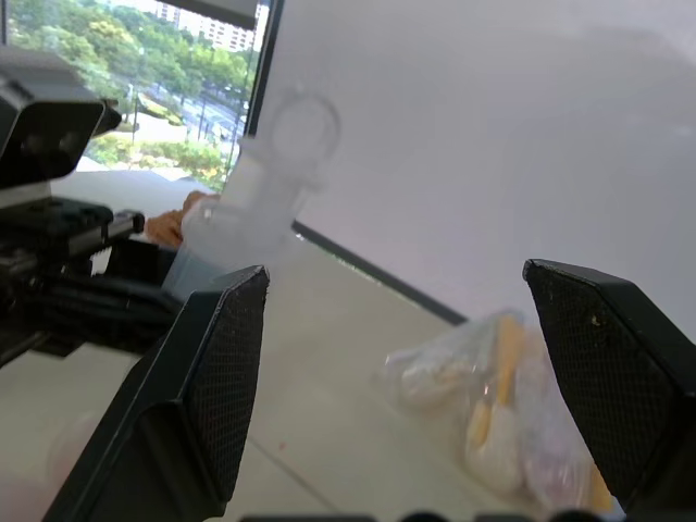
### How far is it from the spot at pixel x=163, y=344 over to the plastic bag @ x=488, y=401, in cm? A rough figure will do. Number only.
40

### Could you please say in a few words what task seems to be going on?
Possibly handling a translucent plastic object

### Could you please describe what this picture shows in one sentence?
Two black gripper jaws reach over a pale, glossy surface with clear plastic bags of items on it, while other black robotic equipment, a blurry translucent plastic object with a ring, and a window looking out on trees and buildings appear on the left.

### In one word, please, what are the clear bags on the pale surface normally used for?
Packaging

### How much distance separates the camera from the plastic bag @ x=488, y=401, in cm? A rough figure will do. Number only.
41

